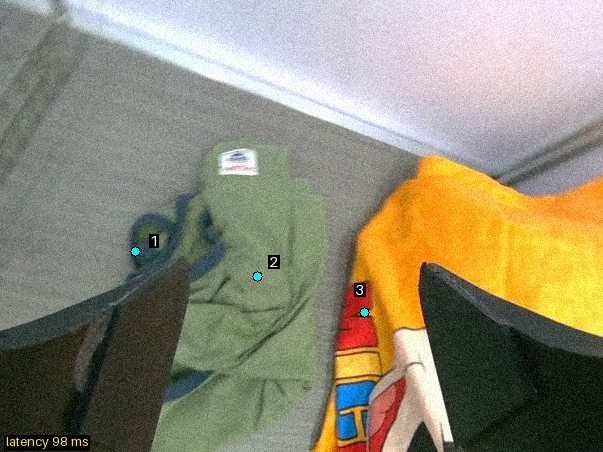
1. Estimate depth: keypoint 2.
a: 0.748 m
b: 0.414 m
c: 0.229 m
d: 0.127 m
b
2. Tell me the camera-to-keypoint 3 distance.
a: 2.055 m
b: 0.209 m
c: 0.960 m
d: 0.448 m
d
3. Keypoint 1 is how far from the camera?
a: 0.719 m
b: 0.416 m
b
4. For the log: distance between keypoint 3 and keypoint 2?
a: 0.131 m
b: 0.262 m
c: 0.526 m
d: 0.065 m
a
